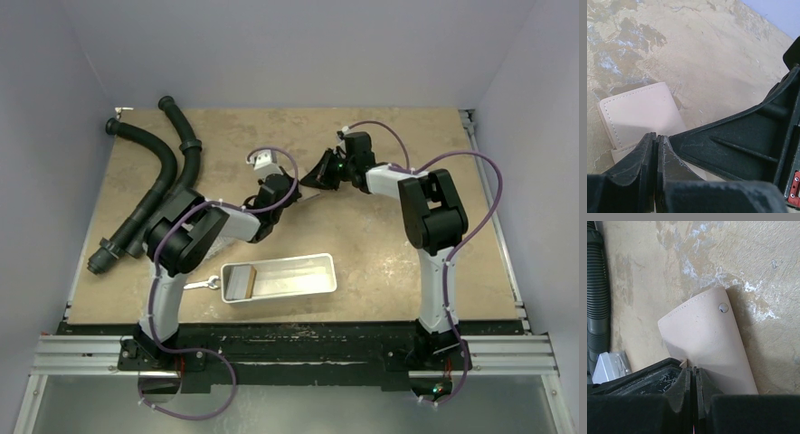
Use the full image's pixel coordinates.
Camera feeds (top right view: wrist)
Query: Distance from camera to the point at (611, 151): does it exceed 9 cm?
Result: Yes.
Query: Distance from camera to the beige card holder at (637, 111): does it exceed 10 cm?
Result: Yes.
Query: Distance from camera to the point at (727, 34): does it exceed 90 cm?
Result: No.
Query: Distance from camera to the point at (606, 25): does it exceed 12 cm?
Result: Yes.
